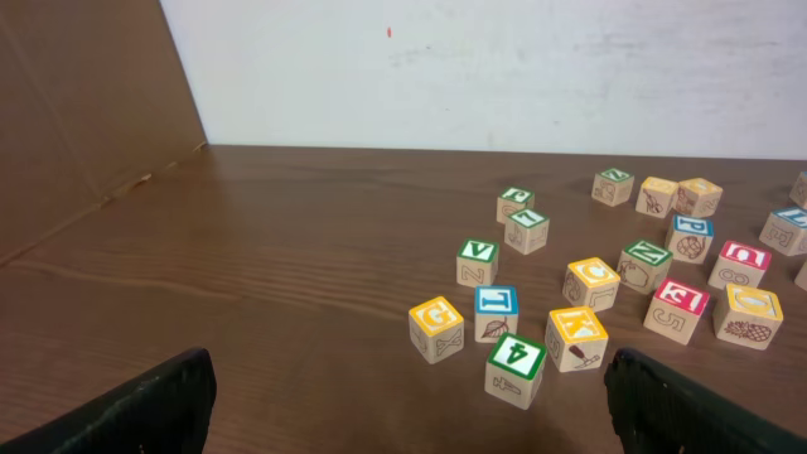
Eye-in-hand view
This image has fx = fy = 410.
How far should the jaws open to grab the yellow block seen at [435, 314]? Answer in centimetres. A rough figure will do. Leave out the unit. 3
